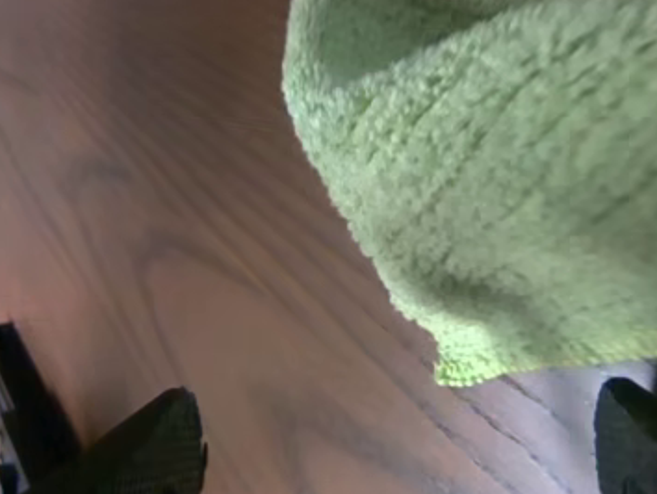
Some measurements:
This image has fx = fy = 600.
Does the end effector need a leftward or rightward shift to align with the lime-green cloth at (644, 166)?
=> right
